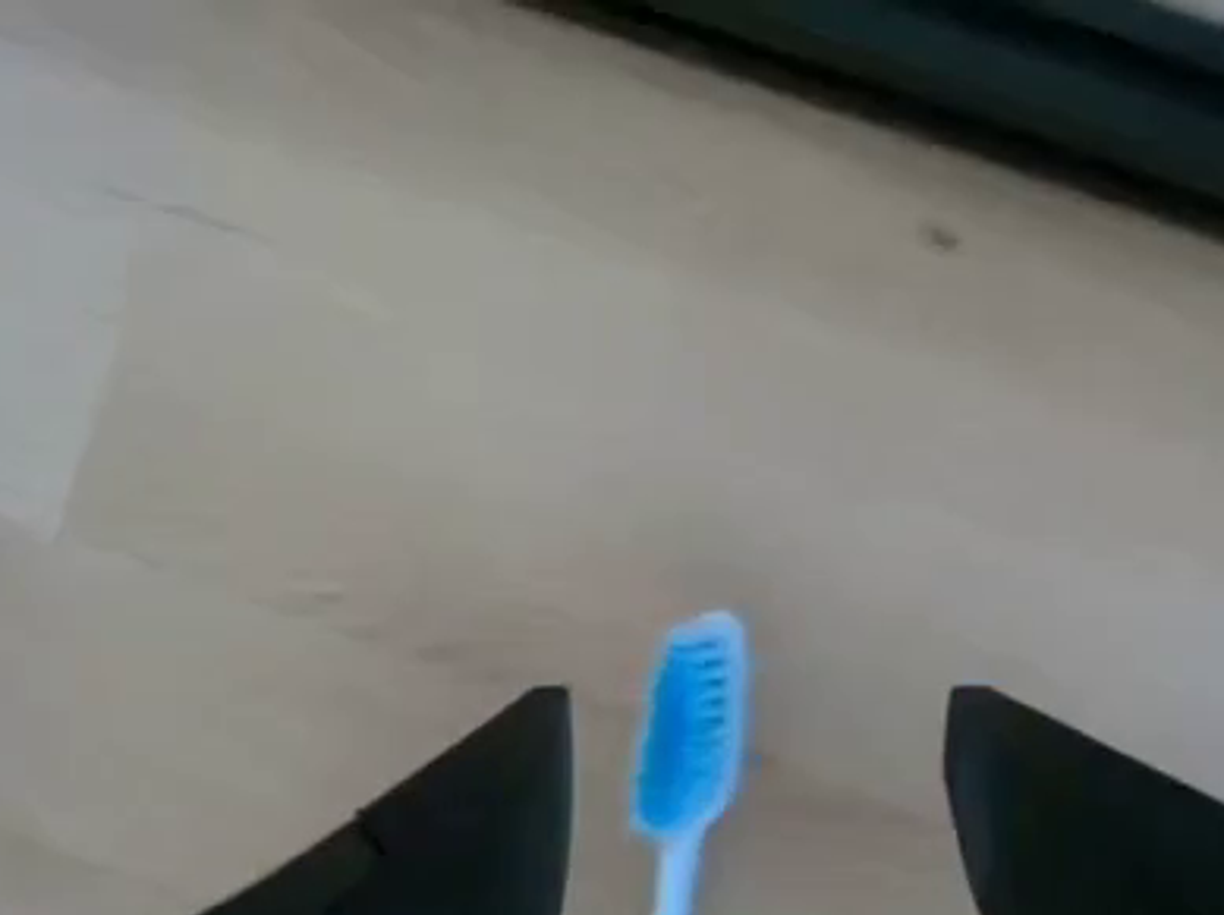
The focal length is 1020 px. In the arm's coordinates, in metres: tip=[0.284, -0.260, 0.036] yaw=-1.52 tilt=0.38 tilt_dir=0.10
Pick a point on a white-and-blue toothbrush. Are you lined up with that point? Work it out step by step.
White-and-blue toothbrush: pixel (696, 718)
Where the gripper would land: (751, 684)
Gap right in the picture ≈ -0.008 m
Gap up in the picture ≈ -0.006 m
Picture right, in the arm's axes = (cos(yaw), sin(yaw)) = (cos(-1.52), sin(-1.52)) = (0.051, -0.999)
Picture up, in the arm's axes = (-sin(yaw), cos(yaw)) = (0.999, 0.051)
Move = gap right × picture right + gap up × picture up = -0.008 × (0.051, -0.999) + (-0.006) × (0.999, 0.051) = (-0.006, 0.008) m
Goal = tip + move = (0.284, -0.260) + (-0.006, 0.008) = (0.278, -0.252) m
Distance to move = √((-0.006)² + 0.008²) = 0.010 m
Lined up (within 0.02 m)? 0.010 < 0.02, so yes
